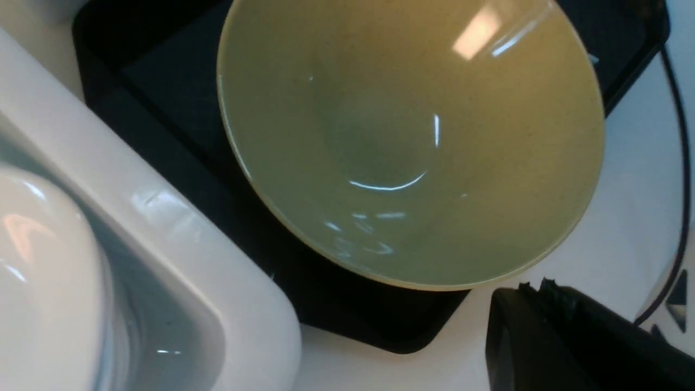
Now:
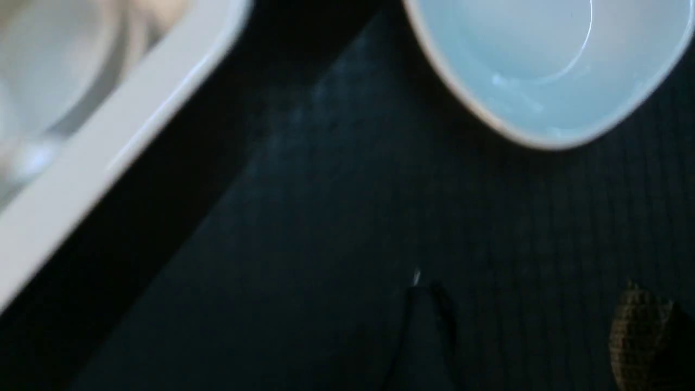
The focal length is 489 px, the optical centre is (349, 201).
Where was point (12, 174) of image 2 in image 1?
out of view
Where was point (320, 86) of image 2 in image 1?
out of view
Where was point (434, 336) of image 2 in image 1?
on the gripper
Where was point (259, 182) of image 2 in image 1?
out of view
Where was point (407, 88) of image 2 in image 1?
out of view
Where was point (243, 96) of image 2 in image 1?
out of view
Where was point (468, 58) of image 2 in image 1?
out of view
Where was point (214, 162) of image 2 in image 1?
out of view
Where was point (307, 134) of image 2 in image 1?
out of view
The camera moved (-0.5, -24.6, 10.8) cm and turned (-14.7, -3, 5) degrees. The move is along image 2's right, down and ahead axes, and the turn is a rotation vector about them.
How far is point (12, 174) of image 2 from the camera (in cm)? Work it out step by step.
Match in image 1: out of view, so can't triangulate
Depth by eye ≈ 20.8 cm
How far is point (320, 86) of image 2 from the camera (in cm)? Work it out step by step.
Match in image 1: out of view, so can't triangulate
Depth by eye ≈ 22.8 cm
